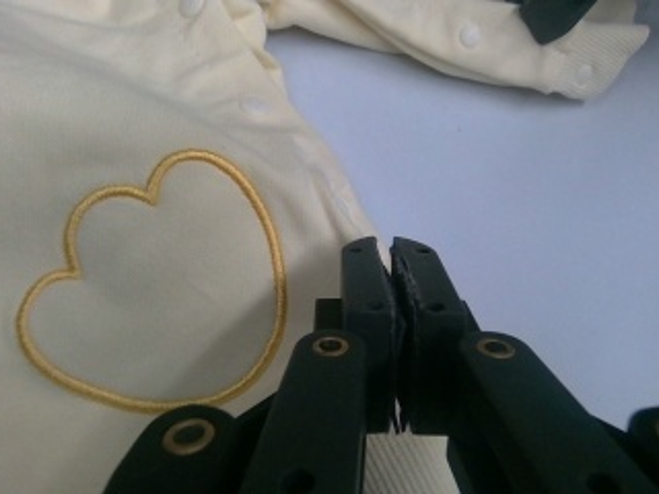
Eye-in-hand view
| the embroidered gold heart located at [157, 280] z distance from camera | 4.5 inches |
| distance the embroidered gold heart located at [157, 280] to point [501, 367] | 3.4 inches |
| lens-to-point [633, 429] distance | 2.2 inches |
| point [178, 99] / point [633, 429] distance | 5.8 inches |
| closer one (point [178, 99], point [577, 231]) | Point [178, 99] |
